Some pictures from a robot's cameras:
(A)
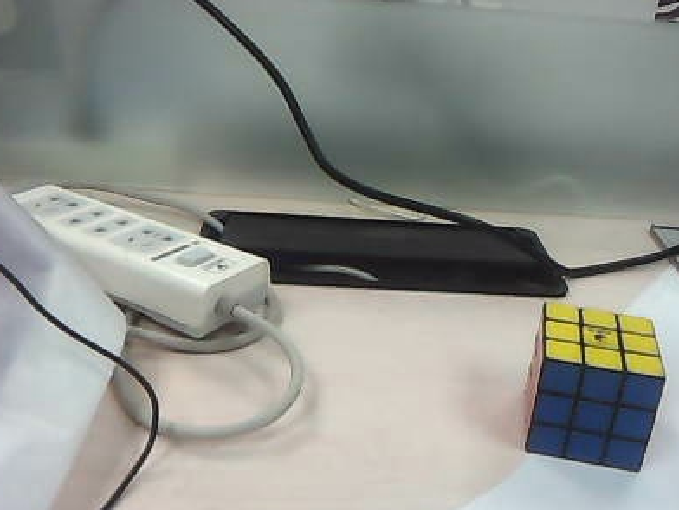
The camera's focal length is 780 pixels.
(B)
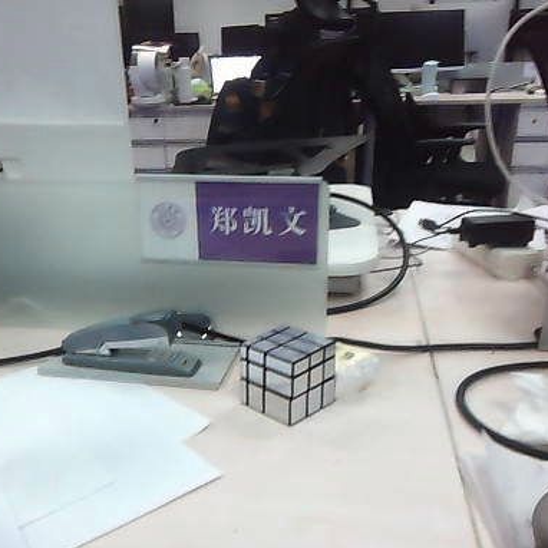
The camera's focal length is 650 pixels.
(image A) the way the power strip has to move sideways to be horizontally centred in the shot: right.
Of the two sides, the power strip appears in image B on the right.
